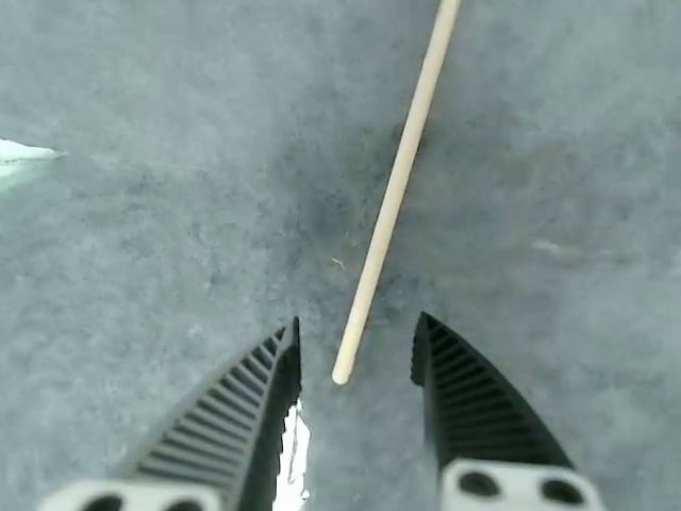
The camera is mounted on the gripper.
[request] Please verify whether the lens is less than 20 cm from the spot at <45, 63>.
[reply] yes
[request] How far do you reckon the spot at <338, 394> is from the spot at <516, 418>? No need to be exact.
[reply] approx. 8 cm
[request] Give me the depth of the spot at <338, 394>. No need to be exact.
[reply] approx. 16 cm
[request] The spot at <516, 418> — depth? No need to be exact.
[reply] approx. 9 cm
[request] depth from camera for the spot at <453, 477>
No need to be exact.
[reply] approx. 7 cm
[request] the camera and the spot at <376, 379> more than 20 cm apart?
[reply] no
